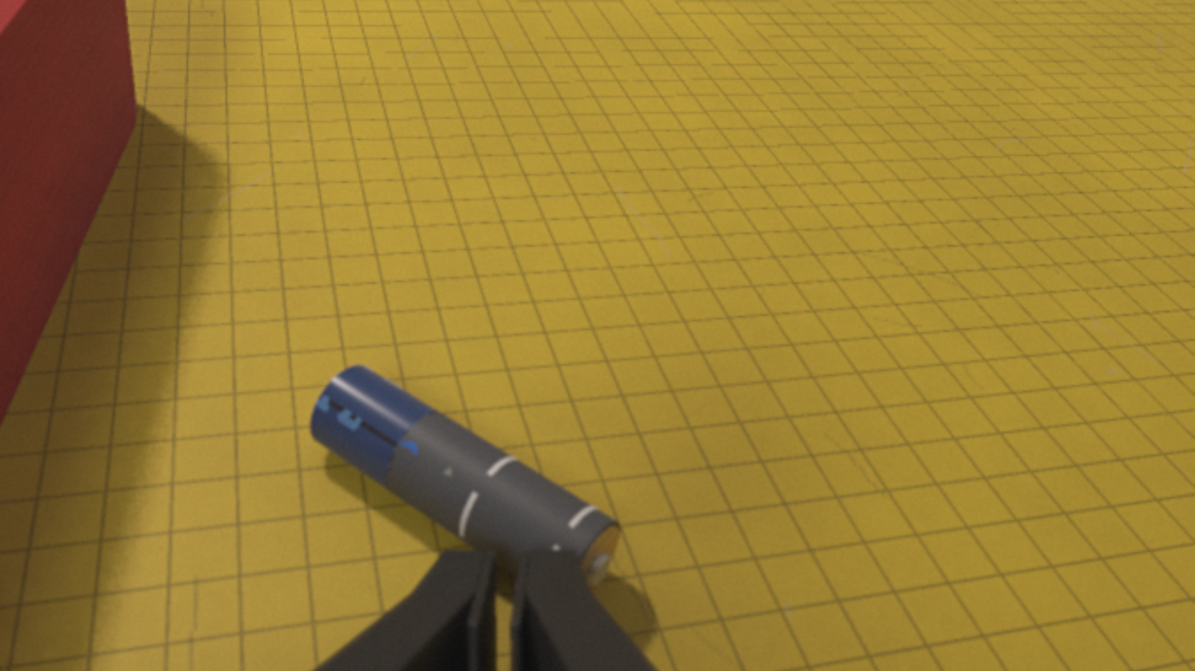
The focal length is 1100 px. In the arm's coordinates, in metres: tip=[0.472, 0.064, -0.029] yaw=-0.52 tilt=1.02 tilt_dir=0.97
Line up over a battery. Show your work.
Battery: at (457, 474)
Where the gripper would land if it went straight down: (503, 658)
Offset right in the image ≈ -0.008 m
Offset up in the image ≈ 0.021 m
Image right, in the arm's axes = (cos(yaw), sin(yaw)) = (cos(-0.52), sin(-0.52)) = (0.868, -0.497)
Image up, in the arm's axes = (-sin(yaw), cos(yaw)) = (0.497, 0.868)
Move = offset right × image right + offset up × image up = -0.008 × (0.868, -0.497) + 0.021 × (0.497, 0.868) = (0.003, 0.022) m
New position = tip + move = (0.472, 0.064) + (0.003, 0.022) = (0.475, 0.086) m
Distance to move = √(0.003² + 0.022²) = 0.022 m
Lined up already (within 0.02 m)? 0.022 ≥ 0.02, so no
